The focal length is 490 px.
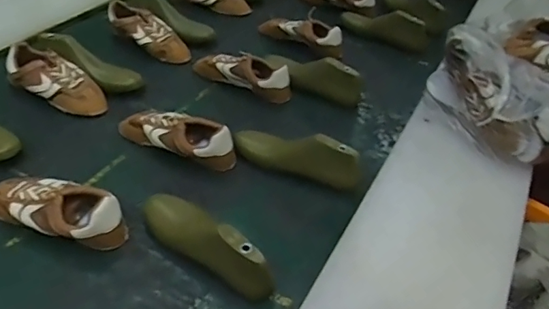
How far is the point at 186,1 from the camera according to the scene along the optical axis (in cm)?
138.7

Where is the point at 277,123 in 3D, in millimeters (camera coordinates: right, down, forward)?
(7, -63, 997)

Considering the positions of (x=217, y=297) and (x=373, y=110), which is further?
(x=373, y=110)

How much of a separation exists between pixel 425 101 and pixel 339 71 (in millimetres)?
188

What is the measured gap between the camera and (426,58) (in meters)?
1.21

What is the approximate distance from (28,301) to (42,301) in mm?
18

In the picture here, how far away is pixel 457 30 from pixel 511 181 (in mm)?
292

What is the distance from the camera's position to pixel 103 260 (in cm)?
73.5

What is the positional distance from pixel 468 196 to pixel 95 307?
56.8 centimetres

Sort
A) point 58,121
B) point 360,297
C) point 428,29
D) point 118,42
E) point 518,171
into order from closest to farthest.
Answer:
point 360,297 → point 518,171 → point 58,121 → point 118,42 → point 428,29

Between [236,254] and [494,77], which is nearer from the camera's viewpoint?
[236,254]

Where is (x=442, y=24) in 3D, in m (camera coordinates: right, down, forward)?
(0.441, -0.340, 1.265)

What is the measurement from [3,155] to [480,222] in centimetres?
78.3

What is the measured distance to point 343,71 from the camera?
102.2cm

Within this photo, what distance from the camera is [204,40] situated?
122.0cm

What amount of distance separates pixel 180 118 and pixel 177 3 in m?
0.63

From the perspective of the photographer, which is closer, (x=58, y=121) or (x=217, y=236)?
(x=217, y=236)

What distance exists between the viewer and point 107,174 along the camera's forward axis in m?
0.86

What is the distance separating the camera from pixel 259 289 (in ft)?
2.17

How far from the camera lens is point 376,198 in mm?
763

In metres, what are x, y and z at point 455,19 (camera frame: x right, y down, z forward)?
(0.481, -0.359, 1.279)

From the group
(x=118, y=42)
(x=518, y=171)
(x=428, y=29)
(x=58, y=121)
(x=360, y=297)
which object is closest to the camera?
(x=360, y=297)

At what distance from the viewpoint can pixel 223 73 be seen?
3.511ft
